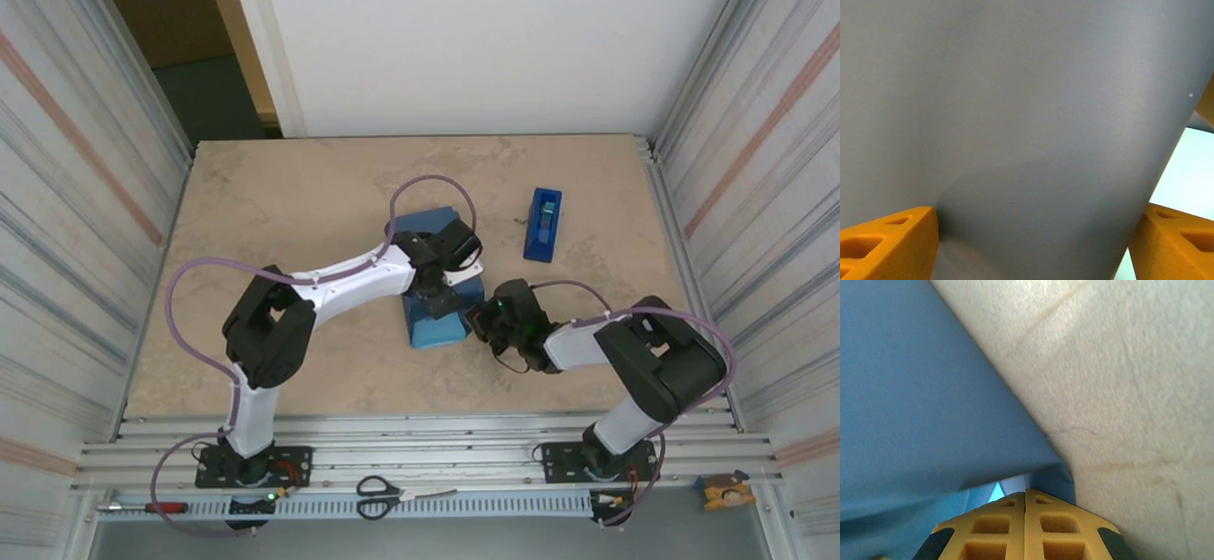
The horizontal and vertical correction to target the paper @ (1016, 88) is 0.4 centimeters left and 4.2 centimeters up.
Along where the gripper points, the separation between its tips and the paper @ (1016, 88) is 0.9 centimeters.
